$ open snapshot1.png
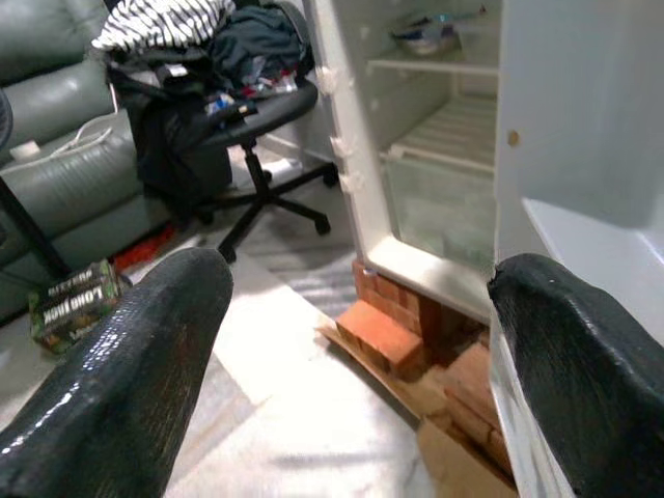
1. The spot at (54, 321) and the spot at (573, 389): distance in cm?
I'd say 137.6 cm.
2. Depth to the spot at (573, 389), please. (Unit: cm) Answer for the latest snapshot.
Estimated at 7.0 cm.
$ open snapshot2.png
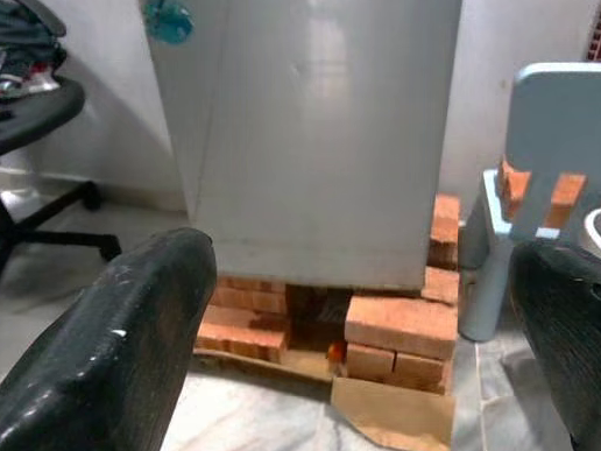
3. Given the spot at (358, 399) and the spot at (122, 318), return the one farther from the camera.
Farther: the spot at (358, 399)
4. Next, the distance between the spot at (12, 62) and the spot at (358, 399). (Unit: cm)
approx 104.4 cm
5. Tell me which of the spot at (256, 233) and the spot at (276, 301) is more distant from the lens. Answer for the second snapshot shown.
Farther: the spot at (276, 301)
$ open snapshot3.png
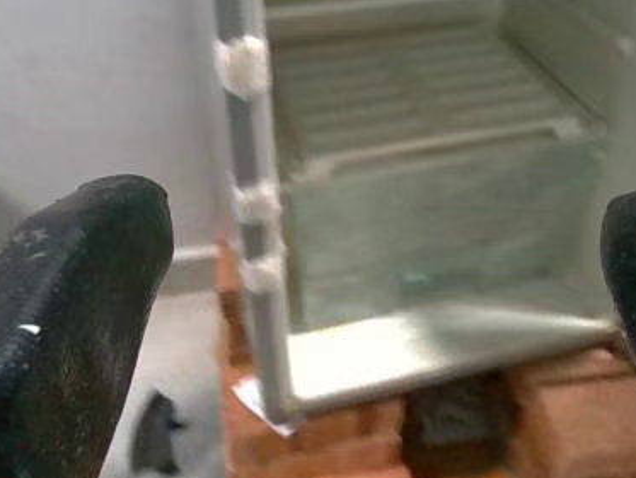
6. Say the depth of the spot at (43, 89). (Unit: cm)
92.8 cm.
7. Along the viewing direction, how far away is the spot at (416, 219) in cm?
Depth: 76.0 cm.
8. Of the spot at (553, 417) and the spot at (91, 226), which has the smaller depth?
It looks like the spot at (91, 226) is nearer.
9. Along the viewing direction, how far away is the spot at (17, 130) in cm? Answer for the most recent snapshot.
Approximately 96.0 cm.
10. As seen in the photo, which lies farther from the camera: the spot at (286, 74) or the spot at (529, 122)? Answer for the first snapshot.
The spot at (286, 74) is the farther one.
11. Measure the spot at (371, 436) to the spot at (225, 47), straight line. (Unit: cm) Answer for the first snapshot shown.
Roughly 106.7 cm in a straight line.
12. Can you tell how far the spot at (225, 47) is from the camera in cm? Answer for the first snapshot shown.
It's about 116.9 cm away.
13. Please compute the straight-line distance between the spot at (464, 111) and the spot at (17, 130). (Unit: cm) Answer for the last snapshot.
Straight line: 61.8 cm.
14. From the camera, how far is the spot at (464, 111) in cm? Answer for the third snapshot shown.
72.9 cm.
